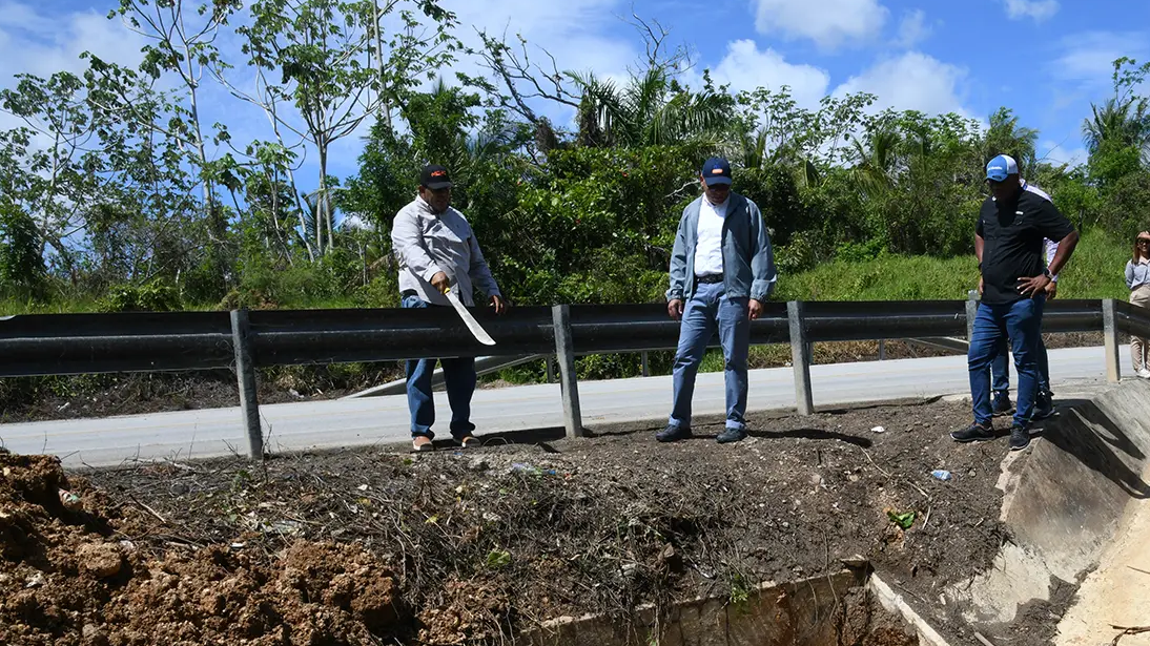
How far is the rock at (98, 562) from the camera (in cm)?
466.4
